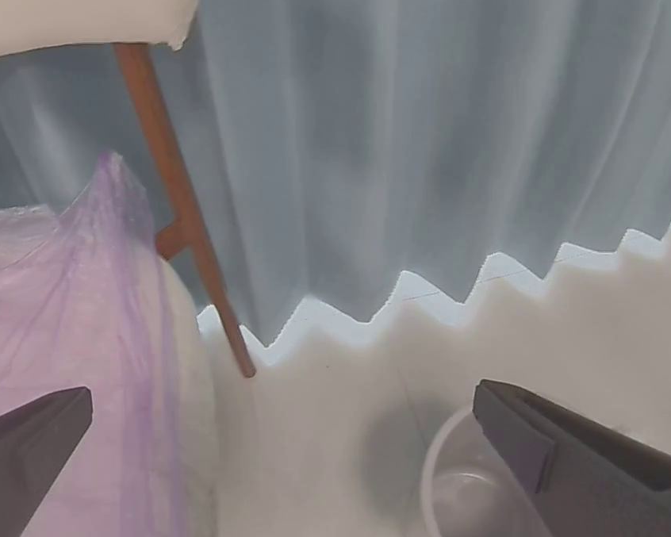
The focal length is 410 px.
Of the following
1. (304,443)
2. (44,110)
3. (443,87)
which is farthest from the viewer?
(304,443)

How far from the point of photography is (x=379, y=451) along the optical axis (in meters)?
0.692

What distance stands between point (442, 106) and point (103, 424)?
56.0 centimetres

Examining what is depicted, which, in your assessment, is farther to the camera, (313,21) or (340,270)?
(340,270)

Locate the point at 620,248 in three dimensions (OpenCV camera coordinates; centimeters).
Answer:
(72.8, -2.4, 95.8)

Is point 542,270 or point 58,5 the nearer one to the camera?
point 58,5

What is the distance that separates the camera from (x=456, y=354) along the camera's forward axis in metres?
0.834

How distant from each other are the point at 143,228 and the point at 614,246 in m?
1.022

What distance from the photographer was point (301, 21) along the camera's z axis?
420 mm

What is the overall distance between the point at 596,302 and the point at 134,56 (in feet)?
3.294

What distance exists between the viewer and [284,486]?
2.204 feet

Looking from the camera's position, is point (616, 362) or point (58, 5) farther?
point (616, 362)

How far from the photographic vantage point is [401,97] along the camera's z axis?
501 mm

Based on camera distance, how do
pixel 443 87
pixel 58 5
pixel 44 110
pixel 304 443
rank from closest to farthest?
1. pixel 58 5
2. pixel 44 110
3. pixel 443 87
4. pixel 304 443

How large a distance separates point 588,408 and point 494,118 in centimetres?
56.9

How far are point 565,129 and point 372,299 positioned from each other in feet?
1.467

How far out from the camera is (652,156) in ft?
2.330

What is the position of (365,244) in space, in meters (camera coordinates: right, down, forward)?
(0.046, -0.036, 0.643)

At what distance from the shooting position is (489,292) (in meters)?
0.929

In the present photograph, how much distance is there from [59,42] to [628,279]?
116.0 cm

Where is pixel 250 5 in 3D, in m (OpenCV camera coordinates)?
(-0.086, -0.279, 0.375)

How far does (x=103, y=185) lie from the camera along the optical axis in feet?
1.001

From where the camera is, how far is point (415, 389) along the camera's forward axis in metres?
0.777
